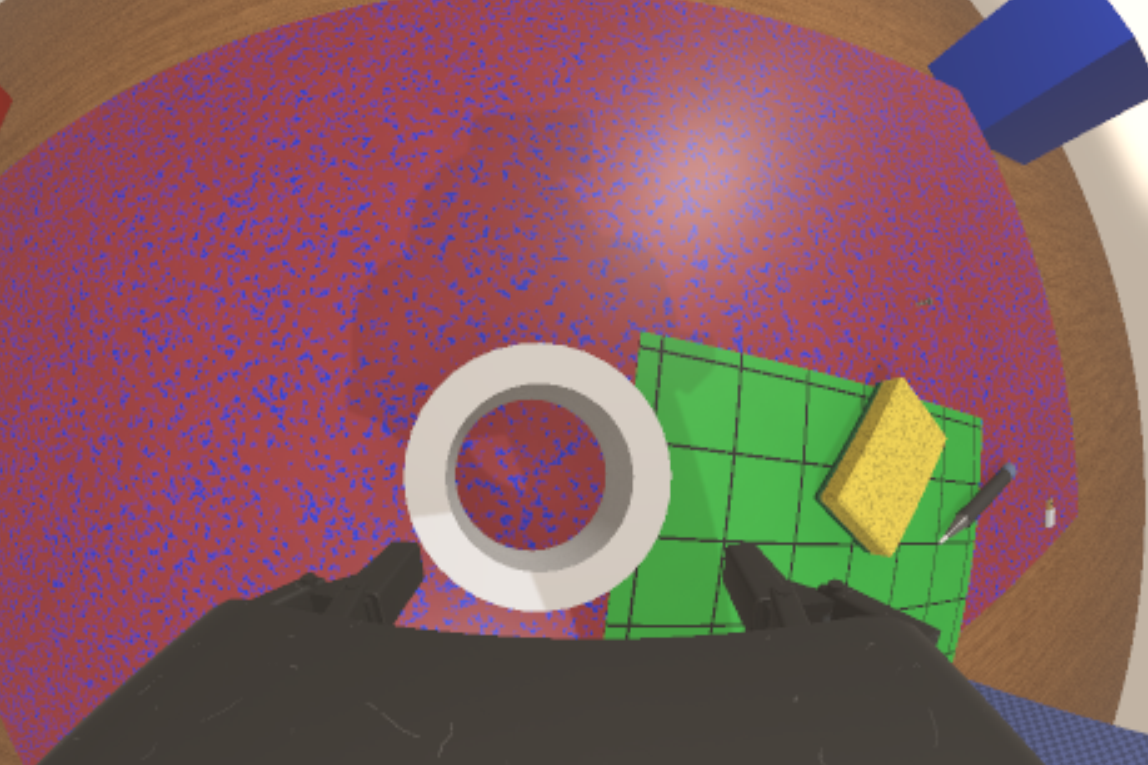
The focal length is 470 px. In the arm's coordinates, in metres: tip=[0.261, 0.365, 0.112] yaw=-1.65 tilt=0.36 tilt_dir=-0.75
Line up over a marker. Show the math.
Marker: at (981, 501)
Where the gripper would land: (539, 527)
Error right in the picture ≈ 0.349 m
Error up in the picture ≈ -0.009 m (measured parallel to the ground, though from here the point appears above the landing spot)
Picture right, in the arm's axes = (cos(yaw), sin(yaw)) = (cos(-1.65), sin(-1.65)) = (-0.079, -0.997)
Picture up, in the arm's axes = (-sin(yaw), cos(yaw)) = (0.997, -0.079)
Move = error right · picture right + error up · picture up = 0.349 · (-0.079, -0.997) + (-0.009) · (0.997, -0.079) = (-0.037, -0.347) m
Target = tip + move = (0.261, 0.365) + (-0.037, -0.347) = (0.224, 0.018) m
Length of the move = √((-0.037)² + (-0.347)²) = 0.349 m
Already lined up (within 0.02 m)? 0.349 ≥ 0.02, so no
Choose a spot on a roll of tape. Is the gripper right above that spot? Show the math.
Roll of tape: at (624, 478)
Where the gripper would land: (539, 527)
Error right in the picture ≈ 0.034 m
Error up in the picture ≈ 0.026 m
Picture right, in the arm's axes = (cos(yaw), sin(yaw)) = (cos(-1.65), sin(-1.65)) = (-0.079, -0.997)
Picture up, in the arm's axes = (-sin(yaw), cos(yaw)) = (0.997, -0.079)
Move = error right · picture right + error up · picture up = 0.034 · (-0.079, -0.997) + 0.026 · (0.997, -0.079) = (0.023, -0.036) m
Target = tip + move = (0.261, 0.365) + (0.023, -0.036) = (0.284, 0.329) m
Length of the move = √(0.023² + (-0.036)²) = 0.043 m
Lined up (within 0.02 m)? 0.043 ≥ 0.02, so no
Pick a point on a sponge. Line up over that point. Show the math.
Sponge: at (881, 468)
Where the gripper would land: (539, 527)
Error right in the picture ≈ 0.203 m
Error up in the picture ≈ 0.025 m
Picture right, in the arm's axes = (cos(yaw), sin(yaw)) = (cos(-1.65), sin(-1.65)) = (-0.079, -0.997)
Picture up, in the arm's axes = (-sin(yaw), cos(yaw)) = (0.997, -0.079)
Move = error right · picture right + error up · picture up = 0.203 · (-0.079, -0.997) + 0.025 · (0.997, -0.079) = (0.009, -0.204) m
Target = tip + move = (0.261, 0.365) + (0.009, -0.204) = (0.270, 0.161) m
Length of the move = √(0.009² + (-0.204)²) = 0.204 m
Already lined up (within 0.02 m)? 0.204 ≥ 0.02, so no
